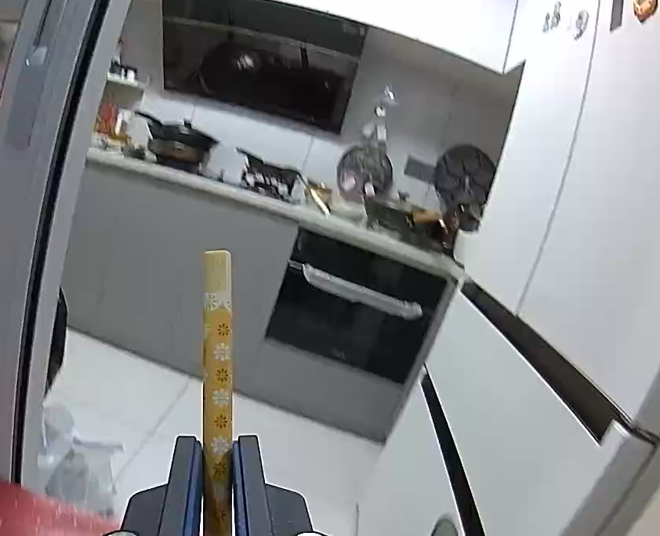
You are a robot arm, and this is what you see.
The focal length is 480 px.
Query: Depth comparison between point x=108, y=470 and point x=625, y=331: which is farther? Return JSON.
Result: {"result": "point x=108, y=470"}
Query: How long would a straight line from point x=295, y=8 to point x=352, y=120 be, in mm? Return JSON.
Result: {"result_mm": 587}
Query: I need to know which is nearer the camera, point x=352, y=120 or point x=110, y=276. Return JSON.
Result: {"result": "point x=110, y=276"}
